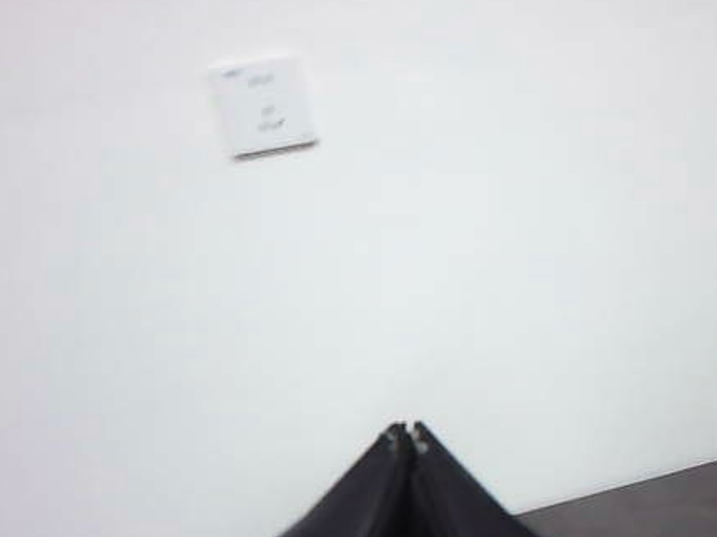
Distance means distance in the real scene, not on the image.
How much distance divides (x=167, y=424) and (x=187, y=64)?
38.5 centimetres

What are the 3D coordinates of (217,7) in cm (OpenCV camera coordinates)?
(-14.4, -26.8, 79.9)

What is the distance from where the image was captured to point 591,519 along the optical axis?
86.3cm

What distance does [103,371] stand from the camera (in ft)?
2.698

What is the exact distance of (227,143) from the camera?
2.660 feet

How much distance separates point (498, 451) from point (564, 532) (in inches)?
4.64

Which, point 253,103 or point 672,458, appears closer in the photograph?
point 253,103

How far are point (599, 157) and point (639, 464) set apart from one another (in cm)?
38.4

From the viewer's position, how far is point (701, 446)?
0.920 meters

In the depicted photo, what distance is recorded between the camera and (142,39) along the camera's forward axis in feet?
2.599

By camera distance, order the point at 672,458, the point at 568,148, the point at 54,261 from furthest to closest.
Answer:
the point at 672,458, the point at 568,148, the point at 54,261

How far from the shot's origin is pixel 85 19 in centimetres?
78.5

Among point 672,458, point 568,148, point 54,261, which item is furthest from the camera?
point 672,458

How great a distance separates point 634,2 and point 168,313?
618 mm

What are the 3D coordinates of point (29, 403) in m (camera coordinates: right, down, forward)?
(-0.344, 0.142, 0.816)

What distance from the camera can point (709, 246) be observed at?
35.00 inches

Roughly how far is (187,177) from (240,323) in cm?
16.6

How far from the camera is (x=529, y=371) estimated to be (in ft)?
2.899

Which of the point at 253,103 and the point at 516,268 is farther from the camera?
the point at 516,268

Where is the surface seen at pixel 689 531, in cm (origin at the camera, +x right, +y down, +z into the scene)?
(36.0, 28.6, 79.6)

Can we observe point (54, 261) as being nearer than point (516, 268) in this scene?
Yes

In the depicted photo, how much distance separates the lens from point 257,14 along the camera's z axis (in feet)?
2.637

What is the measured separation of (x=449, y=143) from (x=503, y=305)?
7.72 inches
